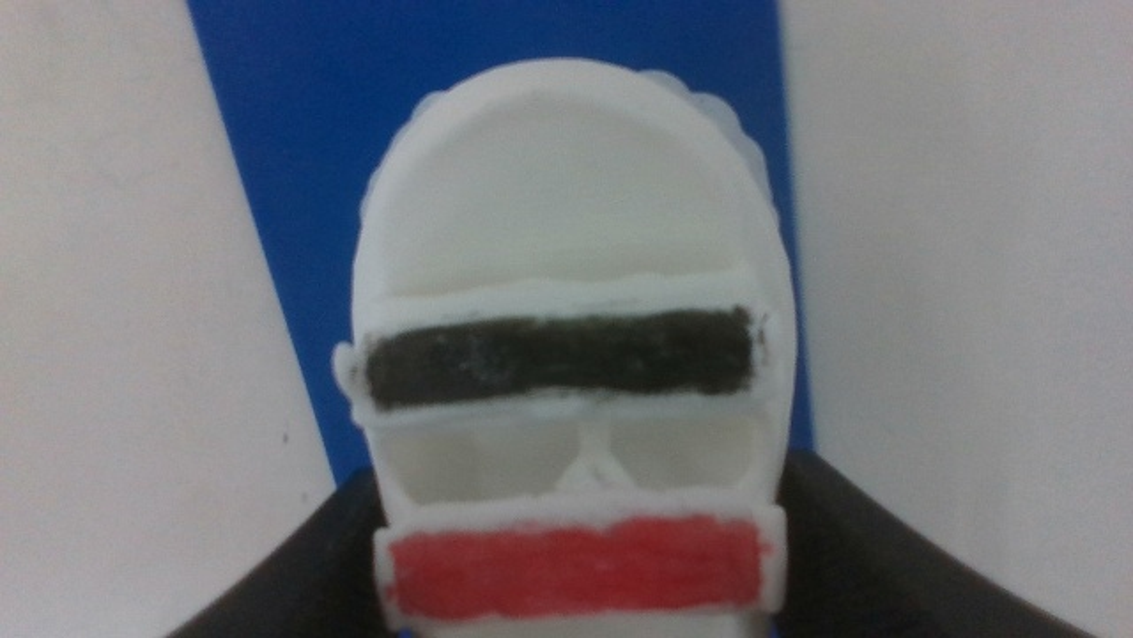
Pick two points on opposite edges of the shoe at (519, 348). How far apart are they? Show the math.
Real span ≈ 9.3 cm
Edge pixels: (337, 348), (795, 348)
Apparent span = 795 − 337 = 458 px
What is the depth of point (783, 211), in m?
0.16
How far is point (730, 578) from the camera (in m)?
0.09
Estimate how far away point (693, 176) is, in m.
0.10
